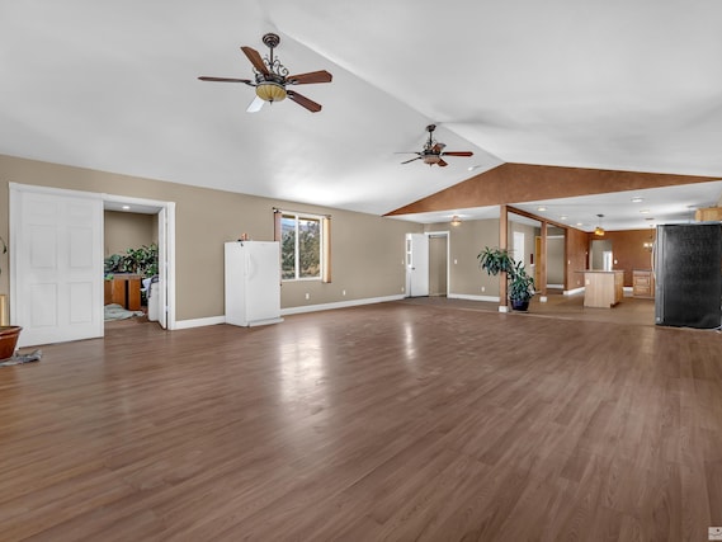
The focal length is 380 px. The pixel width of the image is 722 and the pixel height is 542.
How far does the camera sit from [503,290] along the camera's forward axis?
338 inches

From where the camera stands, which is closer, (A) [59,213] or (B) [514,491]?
(B) [514,491]

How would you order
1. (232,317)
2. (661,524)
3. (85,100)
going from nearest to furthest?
(661,524)
(85,100)
(232,317)

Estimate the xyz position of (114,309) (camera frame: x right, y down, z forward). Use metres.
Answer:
(-5.54, 0.86, 8.46)

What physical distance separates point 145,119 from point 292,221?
4091 mm

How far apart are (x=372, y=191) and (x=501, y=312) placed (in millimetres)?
3879

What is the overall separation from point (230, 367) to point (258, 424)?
159 centimetres

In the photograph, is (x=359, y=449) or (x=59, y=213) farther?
(x=59, y=213)

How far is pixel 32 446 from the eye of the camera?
2288 mm

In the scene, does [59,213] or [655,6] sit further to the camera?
[59,213]

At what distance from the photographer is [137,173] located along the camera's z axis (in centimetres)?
574

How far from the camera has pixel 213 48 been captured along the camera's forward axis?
3613mm

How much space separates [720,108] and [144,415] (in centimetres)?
538

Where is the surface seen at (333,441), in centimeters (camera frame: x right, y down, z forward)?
(-18, 106, 237)

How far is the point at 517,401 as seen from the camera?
10.0ft

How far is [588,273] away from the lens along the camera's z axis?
9.57 meters

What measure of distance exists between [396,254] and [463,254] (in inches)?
80.7

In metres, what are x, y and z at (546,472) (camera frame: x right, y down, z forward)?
(0.98, 1.06, 2.02)

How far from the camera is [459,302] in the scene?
10.3 m

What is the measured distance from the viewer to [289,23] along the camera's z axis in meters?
3.35

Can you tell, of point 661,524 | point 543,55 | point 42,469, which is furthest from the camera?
point 543,55

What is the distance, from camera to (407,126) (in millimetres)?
5770

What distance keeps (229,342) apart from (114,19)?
3809 millimetres
